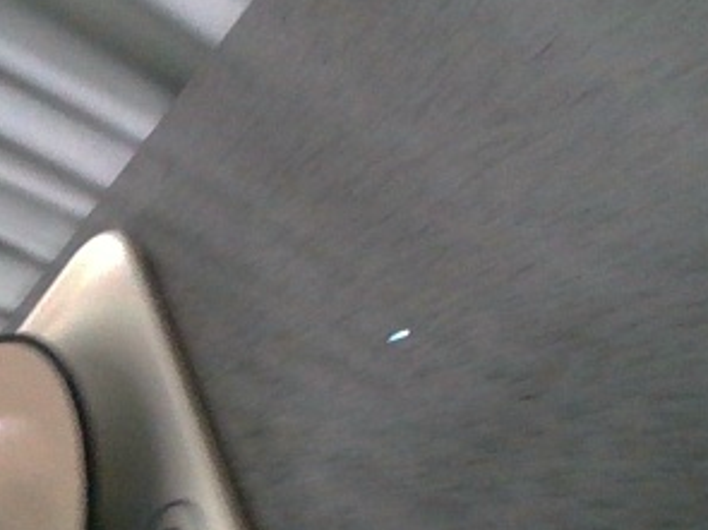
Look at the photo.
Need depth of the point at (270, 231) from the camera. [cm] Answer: 38.4 cm
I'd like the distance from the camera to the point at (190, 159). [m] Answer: 0.454 m
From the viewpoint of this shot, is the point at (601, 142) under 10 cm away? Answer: No
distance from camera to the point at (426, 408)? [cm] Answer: 28.7 cm
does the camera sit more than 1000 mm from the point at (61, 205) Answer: No
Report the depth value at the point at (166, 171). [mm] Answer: 465 mm
